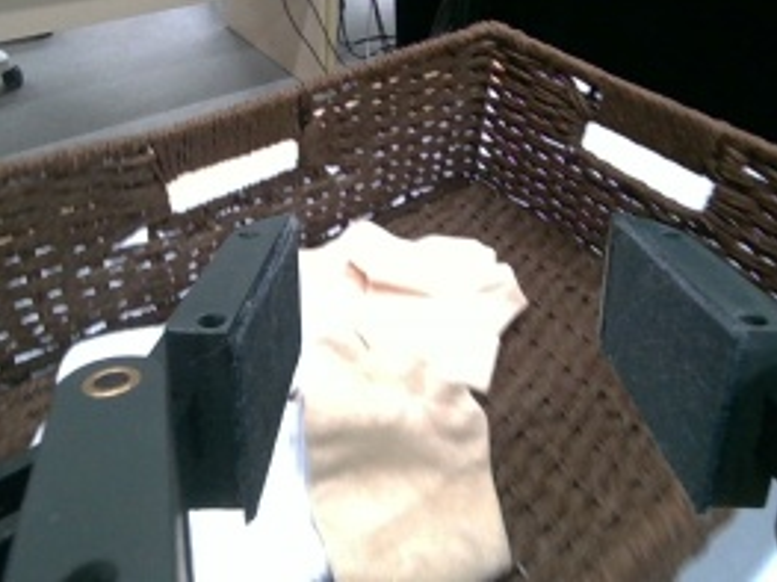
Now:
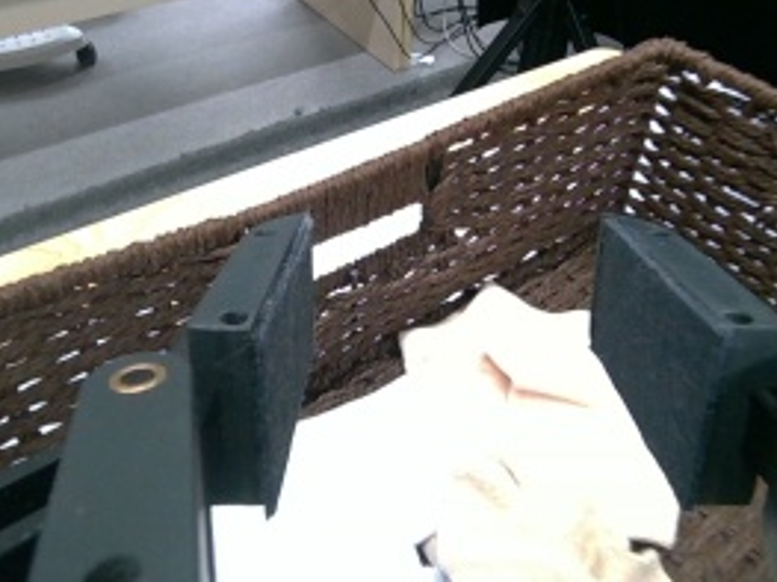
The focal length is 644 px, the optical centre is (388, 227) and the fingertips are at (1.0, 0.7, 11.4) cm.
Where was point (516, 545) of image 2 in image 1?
[362, 385]
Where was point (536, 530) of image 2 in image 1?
[379, 375]
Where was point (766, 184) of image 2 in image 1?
[567, 129]
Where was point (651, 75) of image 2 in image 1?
[483, 50]
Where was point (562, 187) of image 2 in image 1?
[417, 139]
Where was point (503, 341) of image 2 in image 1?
[369, 259]
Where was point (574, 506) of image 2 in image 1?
[411, 357]
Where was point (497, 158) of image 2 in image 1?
[358, 109]
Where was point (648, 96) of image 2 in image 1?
[483, 67]
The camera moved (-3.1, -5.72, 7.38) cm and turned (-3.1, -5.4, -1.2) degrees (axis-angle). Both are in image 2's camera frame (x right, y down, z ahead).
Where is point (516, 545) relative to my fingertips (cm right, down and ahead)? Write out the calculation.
In image 1: (362, 385)
Lens distortion: small
Corrected for the turn = (362, 385) rotated by (3.1, 5.4, 1.2) degrees = (420, 349)
Parallax in y = 349 - 545 = -196 px
Pixels from centre = 349 - 227 = 122 px
Depth = (focal length * move down - pixels from centre * move ahead) / parallax = (644 * (-5.72) - 122 * 7.38) / (-196) = (-3683.68 - 900.36) / (-196) = -4584.04 / (-196) = 23.4 cm
Right of the camera: about 4.7 cm
Down from the camera: about 11.7 cm
Offset = (right, down, depth) - fingertips = (4.7, 11.7, 23.4) - (1.0, 0.7, 11.4) = (3.7, 11.0, 12.0) cm
Between the fingers? no
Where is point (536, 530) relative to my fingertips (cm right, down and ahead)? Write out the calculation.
In image 1: (379, 375)
Lens distortion: small
Corrected for the turn = (379, 375) rotated by (3.1, 5.4, 1.2) degrees = (437, 339)
Parallax in y = 339 - 530 = -191 px
Pixels from centre = 339 - 227 = 112 px
Depth = (focal length * move down - pixels from centre * move ahead) / parallax = (644 * (-5.72) - 112 * 7.38) / (-191) = (-3683.68 - 826.56) / (-191) = -4510.24 / (-191) = 23.6 cm
Right of the camera = (x - centre x) * depth / focal length = (536 - 388) * 23.6 / 644 = 5.4 cm
Down from the camera = (y - centre y) * depth / focal length = (530 - 227) * 23.6 / 644 = 11.1 cm
Offset = (right, down, depth) - fingertips = (5.4, 11.1, 23.6) - (1.0, 0.7, 11.4) = (4.4, 10.4, 12.2) cm
Between the fingers? no
